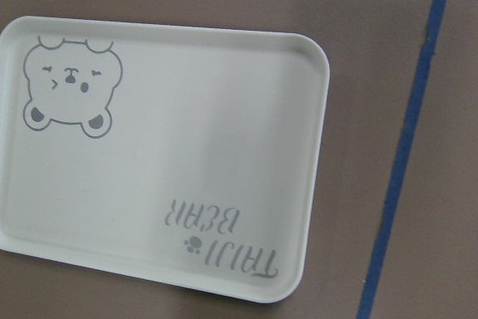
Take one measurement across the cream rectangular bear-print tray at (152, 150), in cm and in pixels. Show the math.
Actual size ≈ 22.7 cm
Edge pixels: (134, 276), (167, 25)
Size in the image = √((167 − 134)² + (276 − 25)²) = 253 px
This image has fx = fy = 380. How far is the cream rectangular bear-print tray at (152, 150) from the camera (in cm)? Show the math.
Depth = focal length × actual size / size in the image = 380 × 22.7 / 253 = 34.1 cm
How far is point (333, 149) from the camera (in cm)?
31.9
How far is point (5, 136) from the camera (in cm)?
37.8
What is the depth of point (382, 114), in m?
0.312
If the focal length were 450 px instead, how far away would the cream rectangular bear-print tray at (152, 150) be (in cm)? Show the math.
Depth = focal length × actual size / size in the image = 450 × 22.7 / 253 = 40.4 cm
